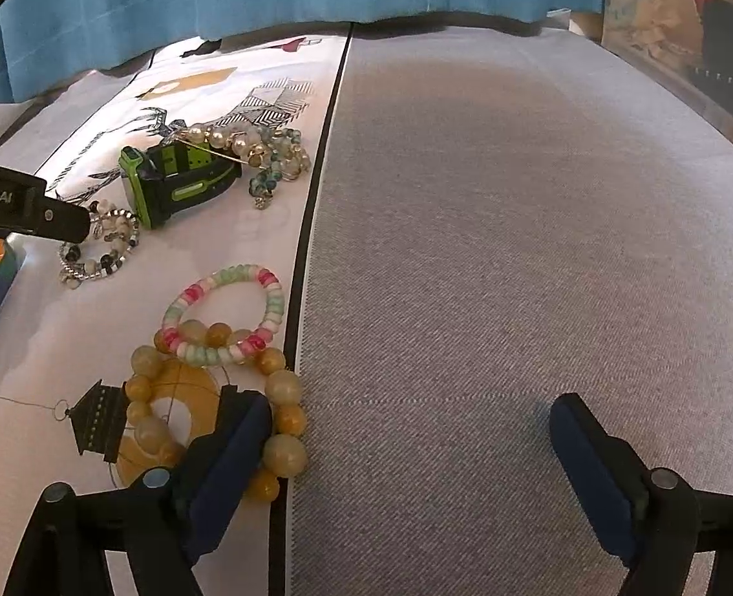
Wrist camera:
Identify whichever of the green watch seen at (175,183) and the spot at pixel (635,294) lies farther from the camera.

the green watch seen at (175,183)

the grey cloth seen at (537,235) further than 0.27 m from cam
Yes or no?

no

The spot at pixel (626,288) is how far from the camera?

0.145 m

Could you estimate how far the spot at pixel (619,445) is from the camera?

0.076 m

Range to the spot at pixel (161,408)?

0.129 m

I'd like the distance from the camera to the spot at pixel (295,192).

0.206 m

